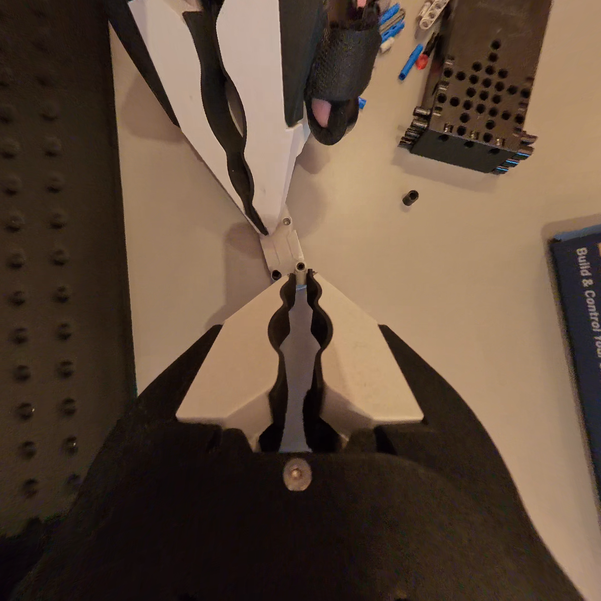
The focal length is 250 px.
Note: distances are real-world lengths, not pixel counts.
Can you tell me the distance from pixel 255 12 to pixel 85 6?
168 millimetres

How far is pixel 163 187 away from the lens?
169 millimetres

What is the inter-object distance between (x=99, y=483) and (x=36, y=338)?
0.477 feet

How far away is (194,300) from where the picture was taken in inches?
6.58

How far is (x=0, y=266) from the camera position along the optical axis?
0.145m

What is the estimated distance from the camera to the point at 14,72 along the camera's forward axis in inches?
5.83

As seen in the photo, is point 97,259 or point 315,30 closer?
point 315,30

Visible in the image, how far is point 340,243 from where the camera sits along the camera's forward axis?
0.171 m

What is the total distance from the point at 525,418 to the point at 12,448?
314 mm

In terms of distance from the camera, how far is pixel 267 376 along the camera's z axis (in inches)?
2.90

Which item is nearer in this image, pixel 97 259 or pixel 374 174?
pixel 97 259

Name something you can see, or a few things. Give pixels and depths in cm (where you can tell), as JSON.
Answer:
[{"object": "tabletop", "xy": [373, 260], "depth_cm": 17.1}, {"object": "grey pin", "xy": [299, 271]}]

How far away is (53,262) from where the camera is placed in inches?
5.76

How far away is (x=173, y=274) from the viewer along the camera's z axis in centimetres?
16.7

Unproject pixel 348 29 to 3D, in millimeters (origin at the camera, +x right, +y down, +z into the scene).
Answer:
(16, -90, 84)

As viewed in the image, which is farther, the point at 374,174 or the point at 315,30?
the point at 374,174

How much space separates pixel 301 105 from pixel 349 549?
13.2 cm

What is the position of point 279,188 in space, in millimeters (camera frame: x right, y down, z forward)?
(-11, -57, 129)
